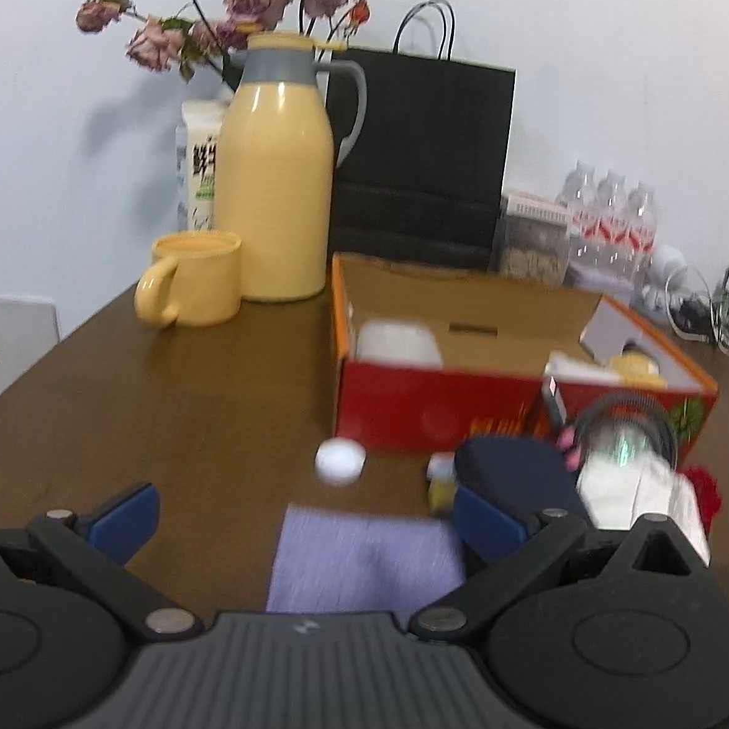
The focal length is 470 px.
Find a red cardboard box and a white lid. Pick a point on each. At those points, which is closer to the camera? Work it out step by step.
Red cardboard box: at (495, 328), depth: about 49.6 cm
White lid: at (339, 459), depth: about 28.2 cm
Compare the depths: 28.2 < 49.6
Closer to the camera: white lid
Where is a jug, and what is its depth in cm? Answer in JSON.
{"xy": [274, 171], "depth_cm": 46.3}
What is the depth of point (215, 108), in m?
0.532
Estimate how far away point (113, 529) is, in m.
0.107
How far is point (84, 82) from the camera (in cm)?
65.6
